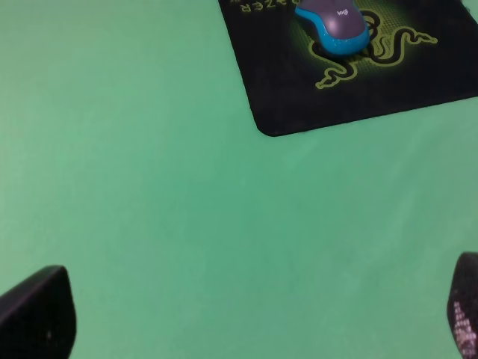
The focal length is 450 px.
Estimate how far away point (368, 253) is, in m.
0.379
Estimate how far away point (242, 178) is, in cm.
42.1
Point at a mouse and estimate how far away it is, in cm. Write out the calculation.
Pixel: (334, 22)
Edge pixels: (305, 28), (367, 28)
Span in the image = 367 - 305 = 62 px
Real span ≈ 7.0 cm
Distance = focal length * real span / span in the image = 450 * 7.0 / 62 = 50.8 cm
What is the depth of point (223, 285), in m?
0.362
